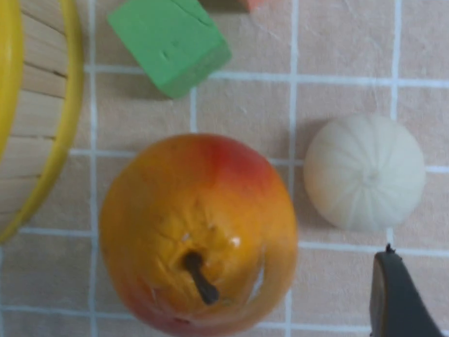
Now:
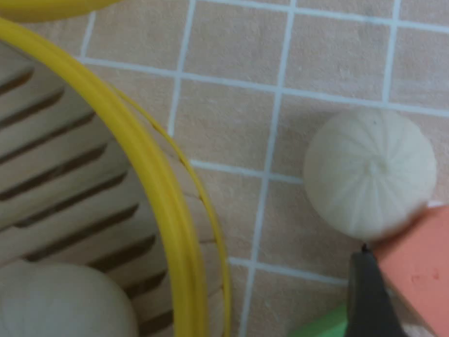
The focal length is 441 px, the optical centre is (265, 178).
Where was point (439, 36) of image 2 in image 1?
out of view
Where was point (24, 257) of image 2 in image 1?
out of view
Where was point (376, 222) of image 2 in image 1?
moved
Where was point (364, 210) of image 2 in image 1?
moved
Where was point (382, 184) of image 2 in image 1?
moved
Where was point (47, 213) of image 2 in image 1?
out of view
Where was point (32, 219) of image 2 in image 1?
out of view
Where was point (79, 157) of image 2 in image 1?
out of view
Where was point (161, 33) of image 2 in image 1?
out of view
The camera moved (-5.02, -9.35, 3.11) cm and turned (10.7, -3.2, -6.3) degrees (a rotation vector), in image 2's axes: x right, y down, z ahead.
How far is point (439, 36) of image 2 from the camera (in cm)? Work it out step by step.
Same point in image 1: out of view, so can't triangulate
Depth by eye ≈ 20.9 cm
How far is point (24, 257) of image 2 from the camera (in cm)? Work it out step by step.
Same point in image 1: out of view, so can't triangulate
Depth by eye ≈ 17.3 cm
